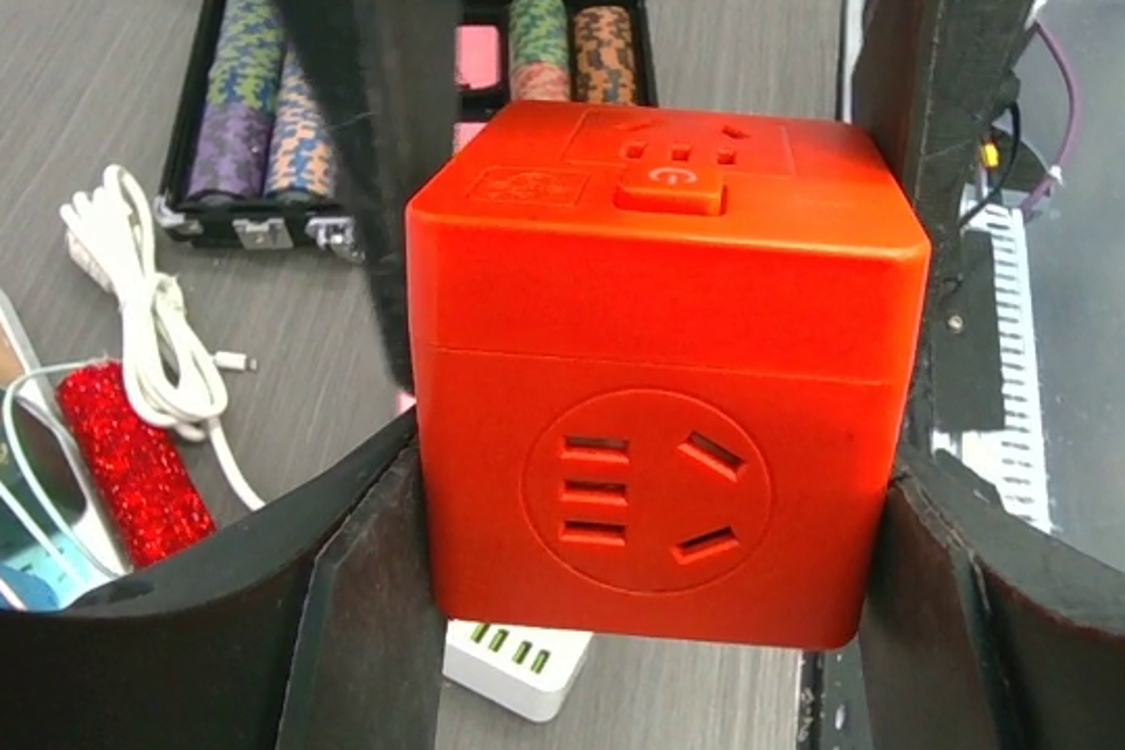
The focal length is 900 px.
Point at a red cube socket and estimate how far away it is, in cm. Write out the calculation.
Position in the image: (669, 259)
Edge pixels: (412, 352), (904, 392)
Span in pixels = sqrt((904 - 412)**2 + (392 - 352)**2) = 494 px
Real span ~ 5.8 cm
Distance = focal length * real span / span in pixels = 900 * 5.8 / 494 = 10.6 cm
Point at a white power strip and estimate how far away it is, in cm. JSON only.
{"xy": [515, 665], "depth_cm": 4.6}
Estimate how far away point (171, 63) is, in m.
0.62
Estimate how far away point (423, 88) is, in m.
0.13
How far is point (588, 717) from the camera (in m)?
0.06
